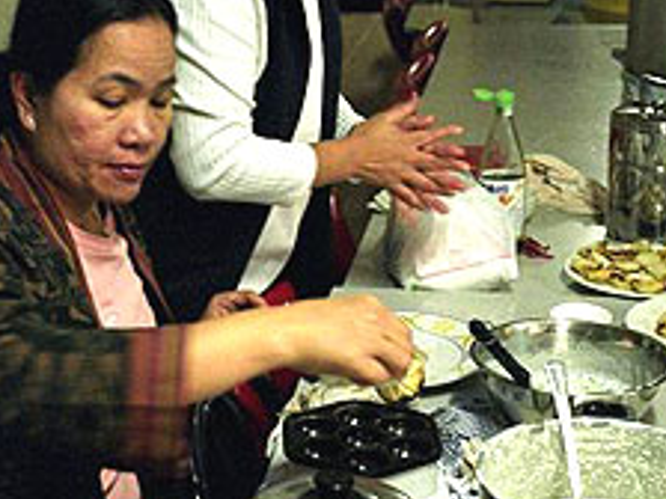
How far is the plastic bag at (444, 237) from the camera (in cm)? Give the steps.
Opposite edges: (385, 238), (517, 238)
Real size across the view ≈ 19.4 cm
Apparent size = 517 - 385 = 132 px
Focal length ≈ 1280 px
Depth = focal length · real size / apparent size = 1280 · 19.4 / 132 = 188.1 cm
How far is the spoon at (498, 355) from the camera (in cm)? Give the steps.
Opposite edges: (469, 321), (530, 385)
Real size across the view ≈ 10.2 cm
Apparent size = √((530 - 469)² + (385 - 321)²) = 88 px
Depth = focal length · real size / apparent size = 1280 · 10.2 / 88 = 148.4 cm
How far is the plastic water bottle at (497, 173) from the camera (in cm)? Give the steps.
Opposite edges: (507, 88), (517, 240)
Real size across the view ≈ 24.6 cm
Apparent size = √((517 - 507)² + (240 - 88)²) = 152 px
Depth = focal length · real size / apparent size = 1280 · 24.6 / 152 = 207.2 cm
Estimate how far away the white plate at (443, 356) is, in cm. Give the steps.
Opposite edges: (413, 311), (439, 390)
Real size across the view ≈ 10.8 cm
Apparent size = √((439 - 413)² + (390 - 311)²) = 83 px
Depth = focal length · real size / apparent size = 1280 · 10.8 / 83 = 166.6 cm
